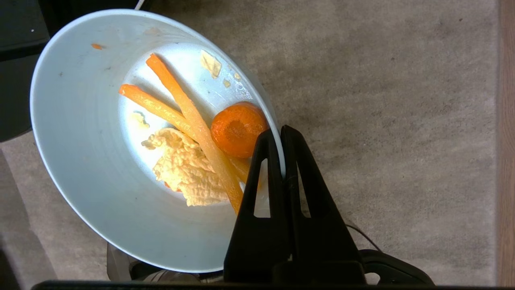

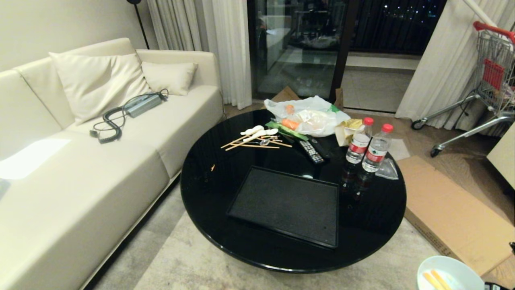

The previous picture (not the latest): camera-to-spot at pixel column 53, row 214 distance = 0.94 meters.
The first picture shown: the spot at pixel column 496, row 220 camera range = 0.69 meters.
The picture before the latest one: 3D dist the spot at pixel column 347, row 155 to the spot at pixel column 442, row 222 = 0.34 meters.
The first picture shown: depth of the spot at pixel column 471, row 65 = 0.61 meters.
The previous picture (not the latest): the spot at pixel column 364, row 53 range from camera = 0.64 meters.
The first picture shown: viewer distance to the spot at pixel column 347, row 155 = 0.68 meters.
